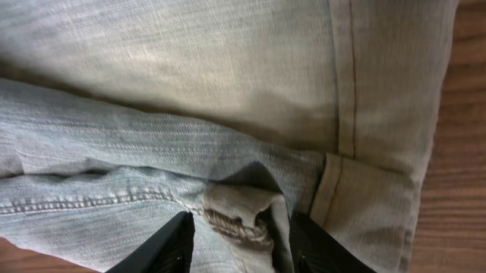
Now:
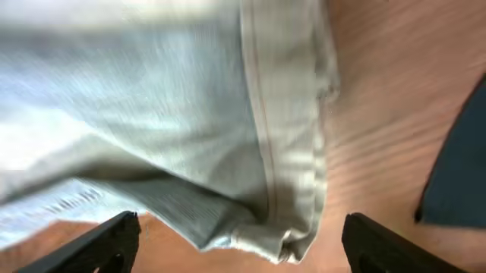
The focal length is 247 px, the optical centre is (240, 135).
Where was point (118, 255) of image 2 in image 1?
on the gripper
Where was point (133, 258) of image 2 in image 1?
on the gripper
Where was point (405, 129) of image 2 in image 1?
out of view
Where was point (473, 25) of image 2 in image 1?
out of view
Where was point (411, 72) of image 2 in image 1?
out of view
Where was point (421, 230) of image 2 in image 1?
out of view
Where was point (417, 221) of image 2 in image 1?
out of view
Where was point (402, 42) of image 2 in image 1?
out of view
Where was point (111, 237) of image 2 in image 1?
on the gripper
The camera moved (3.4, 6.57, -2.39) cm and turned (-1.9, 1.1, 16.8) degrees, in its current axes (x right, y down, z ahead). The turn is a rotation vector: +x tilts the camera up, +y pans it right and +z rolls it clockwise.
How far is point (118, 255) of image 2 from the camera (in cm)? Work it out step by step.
Match in image 1: it moves with the camera, so can't triangulate
Depth by eye ≈ 8.0 cm
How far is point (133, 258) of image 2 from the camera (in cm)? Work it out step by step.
Match in image 1: it moves with the camera, so can't triangulate
Depth by eye ≈ 9.1 cm
